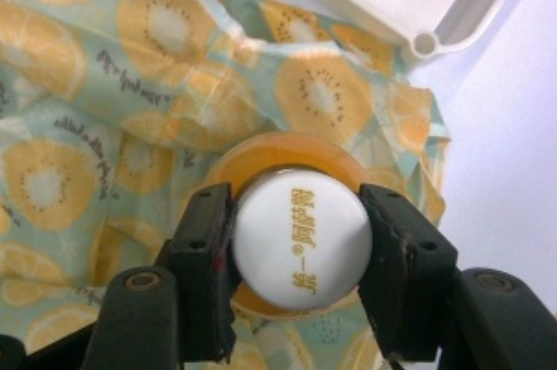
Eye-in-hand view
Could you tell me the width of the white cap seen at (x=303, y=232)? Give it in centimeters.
3.2 cm

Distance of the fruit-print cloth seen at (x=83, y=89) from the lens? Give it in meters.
0.177 m

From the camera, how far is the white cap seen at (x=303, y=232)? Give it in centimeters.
9.3 cm

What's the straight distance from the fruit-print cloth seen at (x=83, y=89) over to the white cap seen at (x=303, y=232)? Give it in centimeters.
13.4 cm

